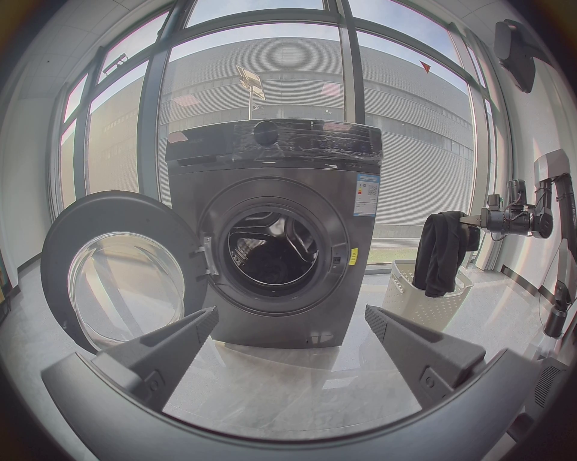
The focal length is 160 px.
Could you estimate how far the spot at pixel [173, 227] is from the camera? 32.8 cm.
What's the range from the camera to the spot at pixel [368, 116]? 81.1 cm.
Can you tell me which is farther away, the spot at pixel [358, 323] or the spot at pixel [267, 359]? The spot at pixel [358, 323].
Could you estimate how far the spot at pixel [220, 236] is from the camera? 42.5 cm.
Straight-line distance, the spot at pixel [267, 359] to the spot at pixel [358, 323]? 49.9 cm.
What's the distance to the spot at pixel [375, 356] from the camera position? 51.8 cm.
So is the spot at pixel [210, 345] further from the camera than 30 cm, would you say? Yes.
